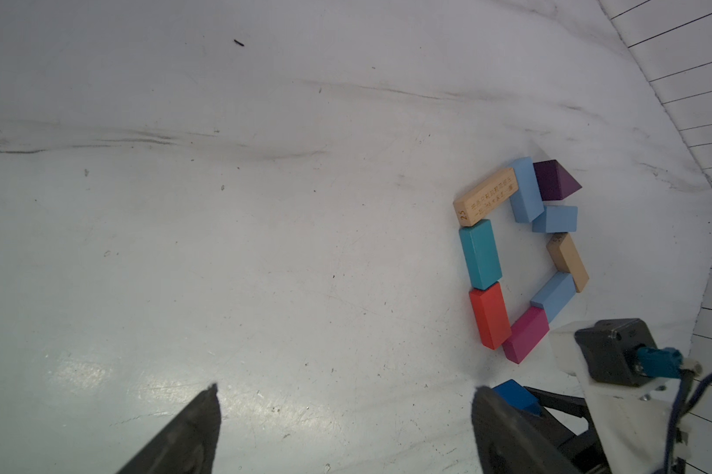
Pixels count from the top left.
end effector approach distance the heart at (481, 252) (centimeters): 18.4
lateral correction for the heart at (481, 252): right
